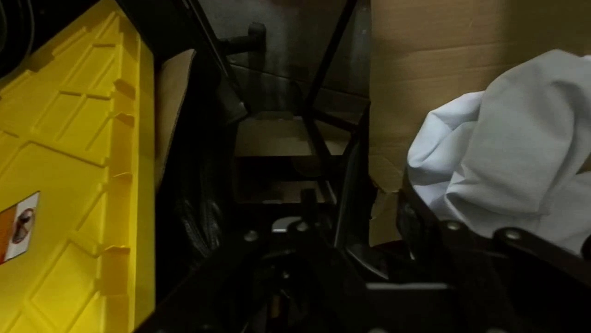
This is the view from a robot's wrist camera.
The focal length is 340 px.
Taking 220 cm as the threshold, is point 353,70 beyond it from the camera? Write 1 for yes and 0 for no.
0
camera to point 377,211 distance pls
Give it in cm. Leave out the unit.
48.0
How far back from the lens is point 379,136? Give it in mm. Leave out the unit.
427
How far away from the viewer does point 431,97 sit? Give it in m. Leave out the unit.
0.401
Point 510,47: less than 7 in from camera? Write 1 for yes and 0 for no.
0
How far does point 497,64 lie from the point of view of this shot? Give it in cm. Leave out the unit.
37.9
